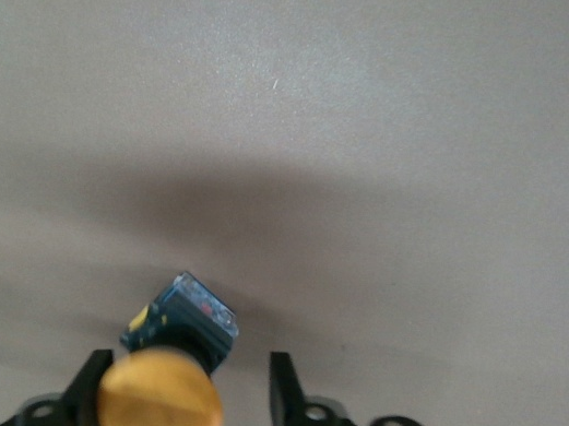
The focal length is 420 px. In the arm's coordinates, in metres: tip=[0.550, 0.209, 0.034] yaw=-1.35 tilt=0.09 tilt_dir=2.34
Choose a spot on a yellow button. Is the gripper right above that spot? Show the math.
Yellow button: at (159, 406)
Spot straight below the gripper: (194, 374)
Gap right in the image ≈ -0.005 m
Gap up in the image ≈ 0.011 m (as if seen from straight overhead; perspective puts the point's pixel below the landing spot)
Image right, in the arm's axes = (cos(yaw), sin(yaw)) = (cos(-1.35), sin(-1.35)) = (0.219, -0.976)
Image up, in the arm's axes = (-sin(yaw), cos(yaw)) = (0.976, 0.219)
Move = gap right × image right + gap up × image up = -0.005 × (0.219, -0.976) + 0.011 × (0.976, 0.219) = (0.010, 0.007) m
New position = tip + move = (0.550, 0.209) + (0.010, 0.007) = (0.560, 0.216) m
Distance to move = √(0.010² + 0.007²) = 0.012 m
Lined up (within 0.02 m)? 0.012 < 0.02, so yes
